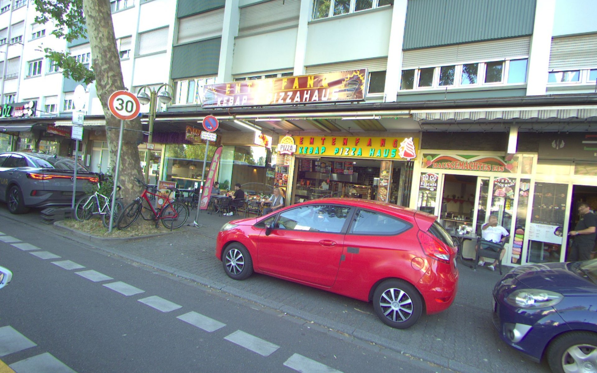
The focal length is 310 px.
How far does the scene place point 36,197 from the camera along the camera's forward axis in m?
7.77

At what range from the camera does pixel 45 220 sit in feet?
24.3

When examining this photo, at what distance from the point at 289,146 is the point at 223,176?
3.72 metres

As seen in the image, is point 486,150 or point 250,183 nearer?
point 486,150

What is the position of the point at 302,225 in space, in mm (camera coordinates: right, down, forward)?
(45, 443, 4617)

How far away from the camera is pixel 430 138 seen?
8989mm

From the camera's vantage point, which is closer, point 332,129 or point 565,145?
point 565,145

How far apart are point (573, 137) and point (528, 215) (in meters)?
2.02

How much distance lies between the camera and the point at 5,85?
83.9 feet

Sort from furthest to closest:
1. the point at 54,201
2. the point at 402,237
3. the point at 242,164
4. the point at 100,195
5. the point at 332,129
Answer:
the point at 242,164 → the point at 332,129 → the point at 54,201 → the point at 100,195 → the point at 402,237

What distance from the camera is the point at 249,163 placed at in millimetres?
12625

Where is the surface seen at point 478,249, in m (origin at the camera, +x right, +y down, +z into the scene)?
(4.08, 1.20, 6.98)

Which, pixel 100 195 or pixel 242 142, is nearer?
pixel 100 195

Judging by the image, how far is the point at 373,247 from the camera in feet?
12.8

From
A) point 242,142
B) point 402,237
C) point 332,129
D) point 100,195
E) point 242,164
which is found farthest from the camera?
point 242,164

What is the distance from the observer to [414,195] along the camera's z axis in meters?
9.14

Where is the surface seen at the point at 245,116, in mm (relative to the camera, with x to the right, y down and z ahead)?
(-1729, -2386, 9704)

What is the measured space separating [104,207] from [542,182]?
11182 millimetres

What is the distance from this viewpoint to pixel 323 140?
34.9ft

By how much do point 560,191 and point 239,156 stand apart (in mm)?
11069

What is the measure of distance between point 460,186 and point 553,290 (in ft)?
36.3

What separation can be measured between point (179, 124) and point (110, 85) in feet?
20.2

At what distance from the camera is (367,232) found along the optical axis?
13.0ft
